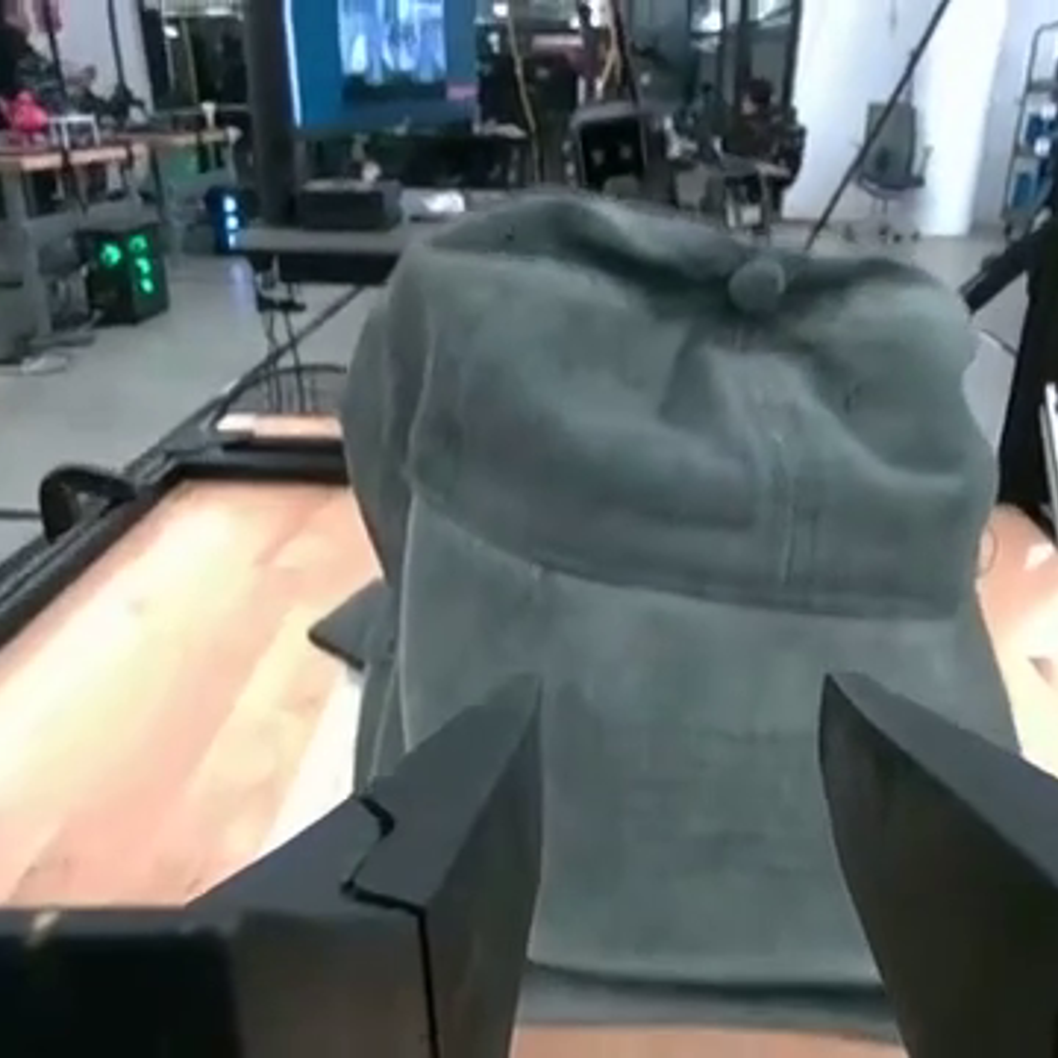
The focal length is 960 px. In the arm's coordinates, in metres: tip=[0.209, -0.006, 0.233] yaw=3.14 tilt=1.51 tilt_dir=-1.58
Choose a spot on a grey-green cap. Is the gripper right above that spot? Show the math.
Grey-green cap: at (671, 501)
Spot straight below the gripper: below the image
Gap right in the image ~ 0.009 m
Gap up in the image ~ 0.099 m
Image right, in the arm's axes = (cos(yaw), sin(yaw)) = (cos(3.14), sin(3.14)) = (-1.000, 0.002)
Image up, in the arm's axes = (-sin(yaw), cos(yaw)) = (-0.002, -1.000)
Move = gap right * image right + gap up * image up = 0.009 * (-1.000, 0.002) + 0.099 * (-0.002, -1.000) = (-0.009, -0.099) m
Goal = tip + move = (0.209, -0.006) + (-0.009, -0.099) = (0.200, -0.105) m
Length of the move = sqrt((-0.009)**2 + (-0.099)**2) = 0.099 m
Lined up (within 0.02 m)? 0.099 >= 0.02, so no
